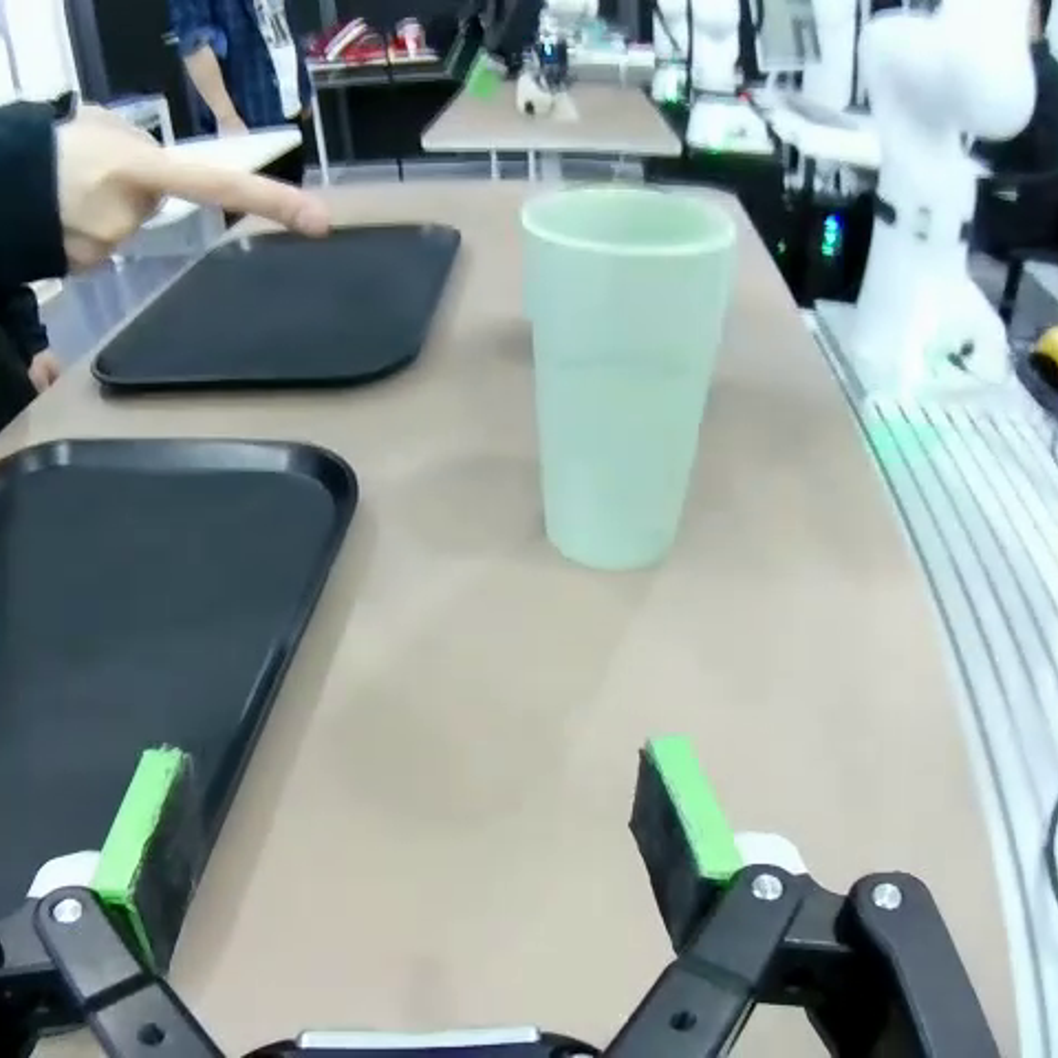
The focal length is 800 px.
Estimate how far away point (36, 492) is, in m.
0.47
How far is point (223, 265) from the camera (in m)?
0.77
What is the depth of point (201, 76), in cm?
192.6
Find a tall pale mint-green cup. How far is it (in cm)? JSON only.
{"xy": [629, 265], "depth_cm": 27.2}
